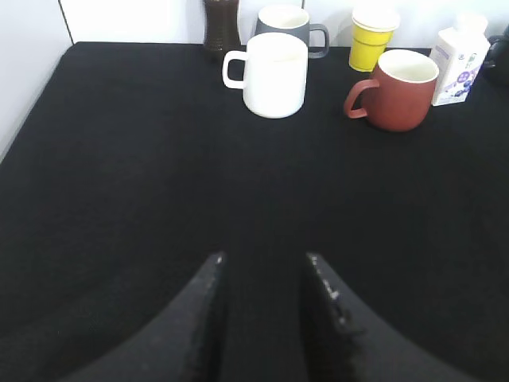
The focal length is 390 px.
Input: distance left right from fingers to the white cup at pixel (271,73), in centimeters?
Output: 1.6 to the right
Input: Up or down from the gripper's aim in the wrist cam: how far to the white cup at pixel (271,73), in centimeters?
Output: 2.2 up
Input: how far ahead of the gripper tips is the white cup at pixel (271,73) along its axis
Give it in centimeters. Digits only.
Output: 40.3
